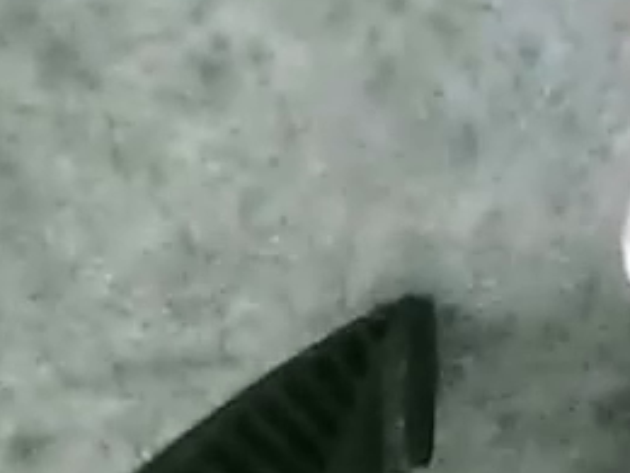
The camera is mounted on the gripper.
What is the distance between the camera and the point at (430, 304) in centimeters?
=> 11.8 centimetres
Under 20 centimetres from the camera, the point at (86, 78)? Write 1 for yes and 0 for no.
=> 1
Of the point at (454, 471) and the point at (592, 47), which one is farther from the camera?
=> the point at (454, 471)
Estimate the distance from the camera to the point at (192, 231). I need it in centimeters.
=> 11.8 centimetres
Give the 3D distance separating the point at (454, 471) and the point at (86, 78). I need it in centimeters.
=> 6.0 centimetres
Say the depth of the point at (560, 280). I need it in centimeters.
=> 11.5 centimetres
